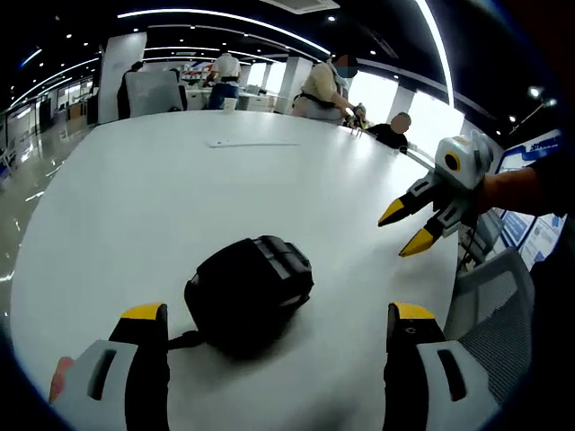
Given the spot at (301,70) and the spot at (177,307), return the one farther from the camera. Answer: the spot at (301,70)
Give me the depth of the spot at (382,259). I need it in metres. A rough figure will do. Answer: 0.26 meters
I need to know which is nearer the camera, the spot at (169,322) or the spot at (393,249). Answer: the spot at (169,322)
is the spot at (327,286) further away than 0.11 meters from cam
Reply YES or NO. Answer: YES
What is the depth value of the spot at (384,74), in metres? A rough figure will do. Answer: 3.35 meters
